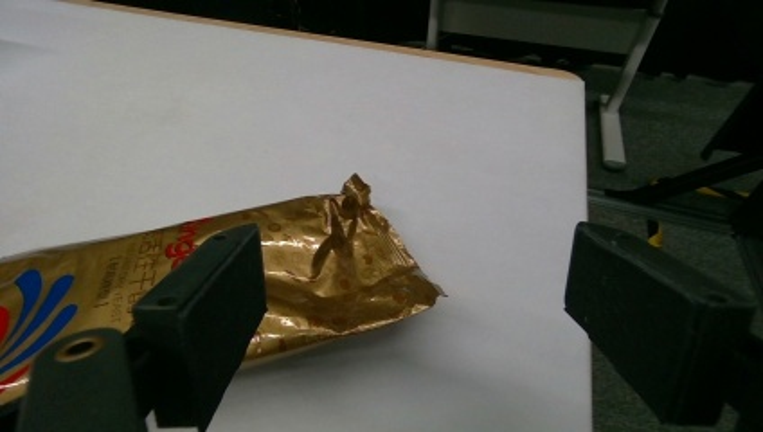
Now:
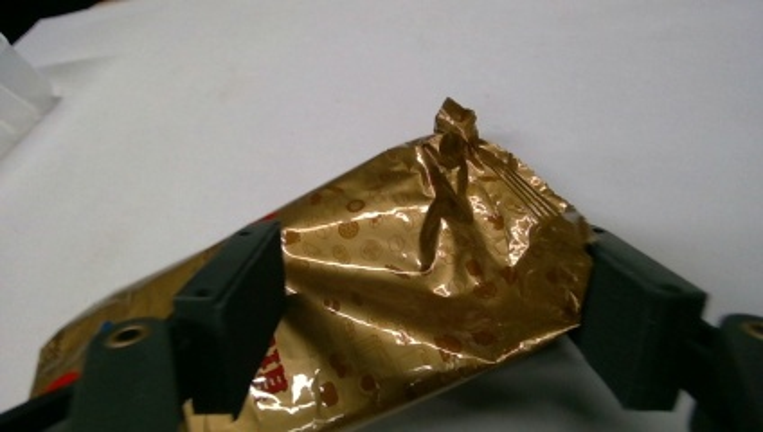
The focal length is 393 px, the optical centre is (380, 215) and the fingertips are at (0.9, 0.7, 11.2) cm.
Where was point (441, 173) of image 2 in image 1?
[339, 221]
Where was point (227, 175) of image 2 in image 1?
[154, 183]
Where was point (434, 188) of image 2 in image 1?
[331, 228]
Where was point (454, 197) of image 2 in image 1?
[343, 238]
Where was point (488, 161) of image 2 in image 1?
[372, 221]
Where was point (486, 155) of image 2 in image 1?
[371, 217]
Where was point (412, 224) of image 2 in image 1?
[310, 248]
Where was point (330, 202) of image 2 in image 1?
[256, 221]
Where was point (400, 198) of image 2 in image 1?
[306, 230]
